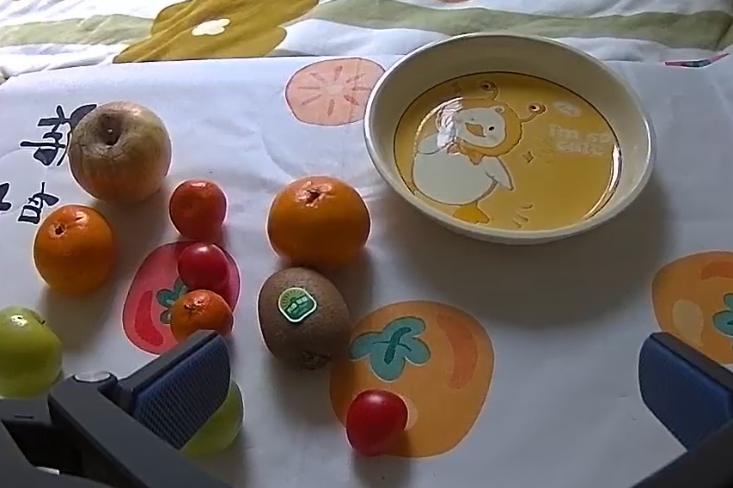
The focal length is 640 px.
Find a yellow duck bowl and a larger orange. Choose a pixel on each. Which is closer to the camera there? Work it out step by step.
Yellow duck bowl: pixel (636, 140), depth ≈ 43.3 cm
Larger orange: pixel (320, 222), depth ≈ 36.3 cm
Depths: 36.3 < 43.3
Answer: larger orange
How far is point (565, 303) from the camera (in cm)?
37.9
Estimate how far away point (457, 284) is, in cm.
38.8
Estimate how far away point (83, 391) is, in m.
0.082
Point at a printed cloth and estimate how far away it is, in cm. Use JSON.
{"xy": [593, 346], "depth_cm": 36.0}
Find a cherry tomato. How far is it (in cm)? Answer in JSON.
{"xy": [375, 419], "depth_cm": 30.7}
